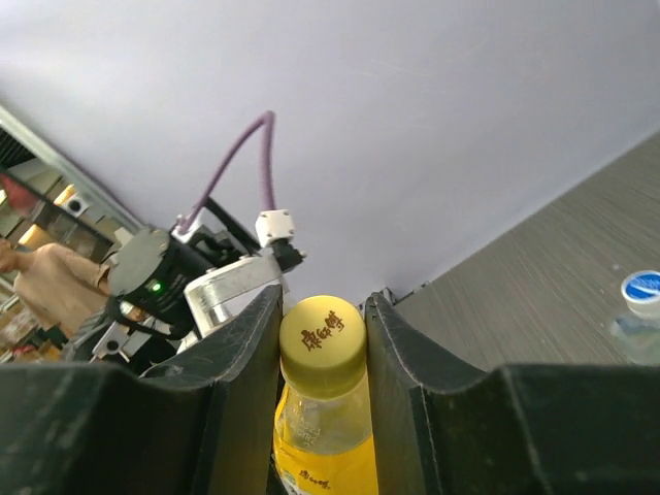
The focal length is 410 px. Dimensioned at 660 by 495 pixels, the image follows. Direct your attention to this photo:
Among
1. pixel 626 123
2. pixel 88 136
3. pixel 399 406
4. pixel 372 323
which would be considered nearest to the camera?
pixel 399 406

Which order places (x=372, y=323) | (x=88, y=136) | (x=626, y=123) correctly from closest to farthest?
1. (x=372, y=323)
2. (x=626, y=123)
3. (x=88, y=136)

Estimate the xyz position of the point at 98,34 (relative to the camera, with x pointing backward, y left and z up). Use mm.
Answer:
(-697, 407, 371)

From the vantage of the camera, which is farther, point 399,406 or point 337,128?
point 337,128

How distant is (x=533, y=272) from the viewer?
644mm

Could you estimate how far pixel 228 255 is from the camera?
360mm

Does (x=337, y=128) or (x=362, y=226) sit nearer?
(x=337, y=128)

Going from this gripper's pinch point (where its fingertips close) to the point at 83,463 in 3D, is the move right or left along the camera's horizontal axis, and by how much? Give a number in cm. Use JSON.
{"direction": "left", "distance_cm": 1.9}

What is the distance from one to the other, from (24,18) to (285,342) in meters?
0.875

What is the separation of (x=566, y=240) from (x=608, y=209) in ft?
0.254

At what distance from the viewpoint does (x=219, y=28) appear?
0.684 meters

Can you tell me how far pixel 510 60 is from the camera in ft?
2.244

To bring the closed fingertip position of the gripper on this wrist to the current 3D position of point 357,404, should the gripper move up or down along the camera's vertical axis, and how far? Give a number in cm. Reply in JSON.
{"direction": "down", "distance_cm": 3.9}

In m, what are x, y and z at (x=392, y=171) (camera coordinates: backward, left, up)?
(-0.787, -0.119, 0.147)

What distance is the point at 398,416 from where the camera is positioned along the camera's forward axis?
7.3cm

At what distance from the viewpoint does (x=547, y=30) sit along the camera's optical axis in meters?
0.660

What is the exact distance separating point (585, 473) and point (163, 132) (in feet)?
2.794

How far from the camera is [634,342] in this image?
30.4 cm

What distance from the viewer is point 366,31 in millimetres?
676

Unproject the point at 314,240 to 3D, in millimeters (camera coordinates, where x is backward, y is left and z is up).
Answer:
(-867, 37, 13)

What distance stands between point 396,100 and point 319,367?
68.8 centimetres

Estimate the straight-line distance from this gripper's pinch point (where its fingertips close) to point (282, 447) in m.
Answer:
0.063

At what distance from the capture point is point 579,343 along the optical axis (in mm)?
506

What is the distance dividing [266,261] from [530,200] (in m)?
0.732

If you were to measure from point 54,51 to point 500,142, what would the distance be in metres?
0.825

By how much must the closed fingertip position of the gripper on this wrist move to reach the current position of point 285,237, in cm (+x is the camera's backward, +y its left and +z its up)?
(-8.4, 2.4, 2.3)

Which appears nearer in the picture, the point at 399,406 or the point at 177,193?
the point at 399,406
